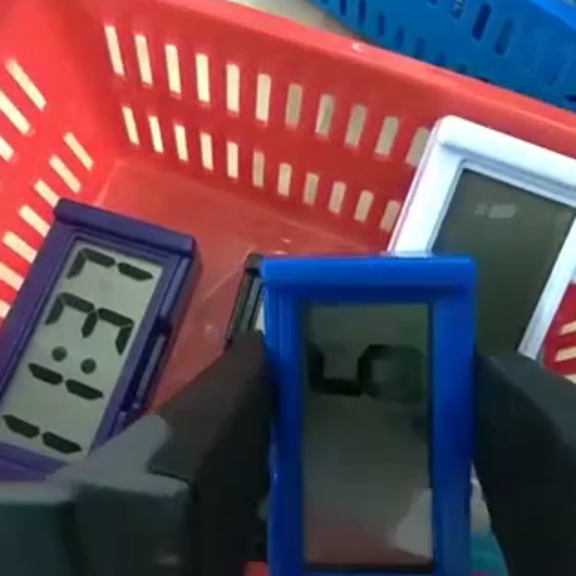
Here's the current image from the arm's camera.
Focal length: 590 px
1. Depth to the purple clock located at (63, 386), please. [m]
0.123 metres
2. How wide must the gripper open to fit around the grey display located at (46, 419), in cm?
2.1 centimetres
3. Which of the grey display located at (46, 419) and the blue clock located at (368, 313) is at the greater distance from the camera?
the grey display
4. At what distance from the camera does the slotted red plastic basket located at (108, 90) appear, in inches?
5.5 inches
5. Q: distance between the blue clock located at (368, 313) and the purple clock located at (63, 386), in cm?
7.0 centimetres
